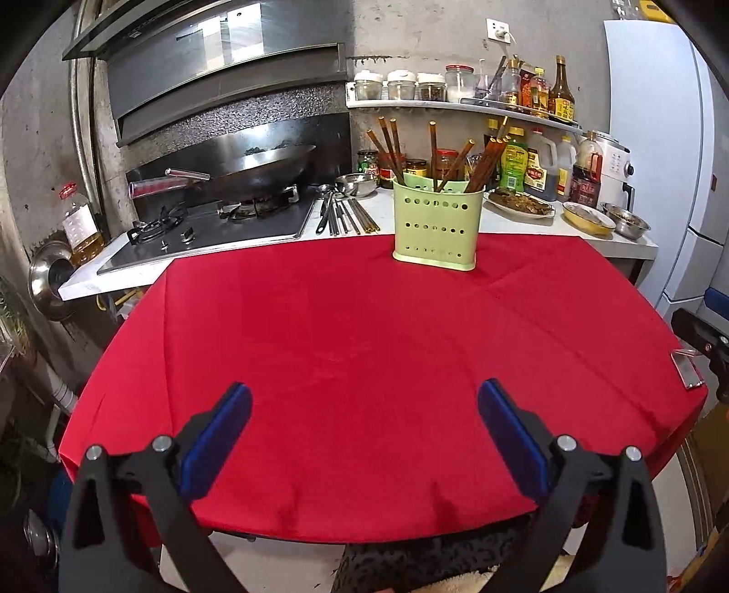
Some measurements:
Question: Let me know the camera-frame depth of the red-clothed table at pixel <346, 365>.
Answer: 30.1 cm

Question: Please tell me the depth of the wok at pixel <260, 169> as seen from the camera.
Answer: 54.1 cm

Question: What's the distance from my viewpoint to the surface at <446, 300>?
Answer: 37.8 cm

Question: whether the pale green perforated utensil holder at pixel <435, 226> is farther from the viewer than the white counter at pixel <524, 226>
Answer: No

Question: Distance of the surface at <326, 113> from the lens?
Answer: 73.4 cm

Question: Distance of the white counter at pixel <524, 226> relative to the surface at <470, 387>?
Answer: 51.9 cm

